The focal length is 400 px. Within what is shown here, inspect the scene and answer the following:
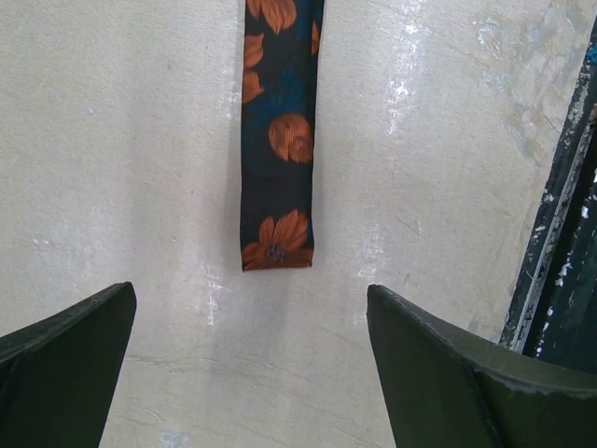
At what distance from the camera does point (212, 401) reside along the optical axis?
229 mm

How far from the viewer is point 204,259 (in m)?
0.212

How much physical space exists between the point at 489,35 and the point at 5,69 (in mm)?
236

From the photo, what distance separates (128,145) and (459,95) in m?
0.169

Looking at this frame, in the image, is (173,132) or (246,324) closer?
(173,132)

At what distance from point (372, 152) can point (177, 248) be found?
113mm

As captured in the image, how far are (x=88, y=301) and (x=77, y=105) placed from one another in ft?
0.385

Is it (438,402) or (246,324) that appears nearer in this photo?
(438,402)

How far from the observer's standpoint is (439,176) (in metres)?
0.217

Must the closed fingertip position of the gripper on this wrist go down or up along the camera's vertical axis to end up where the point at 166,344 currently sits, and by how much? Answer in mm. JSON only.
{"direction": "down", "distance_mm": 42}

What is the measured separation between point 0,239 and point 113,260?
5.9 cm

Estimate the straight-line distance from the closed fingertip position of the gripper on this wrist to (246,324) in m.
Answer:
0.081

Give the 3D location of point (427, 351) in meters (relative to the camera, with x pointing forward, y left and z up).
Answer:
(0.094, -0.029, -0.029)

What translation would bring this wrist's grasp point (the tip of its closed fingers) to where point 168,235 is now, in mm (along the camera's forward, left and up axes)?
(60, 50, 19)

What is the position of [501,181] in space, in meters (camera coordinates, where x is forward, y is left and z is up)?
(0.222, -0.108, 0.023)

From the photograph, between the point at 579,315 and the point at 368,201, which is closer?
the point at 368,201

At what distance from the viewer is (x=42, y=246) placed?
200 millimetres

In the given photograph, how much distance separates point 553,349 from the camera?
24.2cm

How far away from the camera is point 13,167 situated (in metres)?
0.191

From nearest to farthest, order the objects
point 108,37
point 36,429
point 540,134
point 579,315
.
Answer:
1. point 36,429
2. point 108,37
3. point 540,134
4. point 579,315

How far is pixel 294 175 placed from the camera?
0.202 m

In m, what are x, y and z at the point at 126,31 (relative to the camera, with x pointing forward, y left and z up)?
(0.185, 0.082, 0.091)

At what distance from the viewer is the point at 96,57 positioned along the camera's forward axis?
7.30 inches

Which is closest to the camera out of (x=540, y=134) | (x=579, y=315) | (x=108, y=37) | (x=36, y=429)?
(x=36, y=429)

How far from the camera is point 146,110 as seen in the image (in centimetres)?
19.3

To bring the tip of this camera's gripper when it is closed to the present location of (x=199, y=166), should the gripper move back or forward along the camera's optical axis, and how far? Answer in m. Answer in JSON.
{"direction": "forward", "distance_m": 0.054}

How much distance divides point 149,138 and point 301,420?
18.1 centimetres
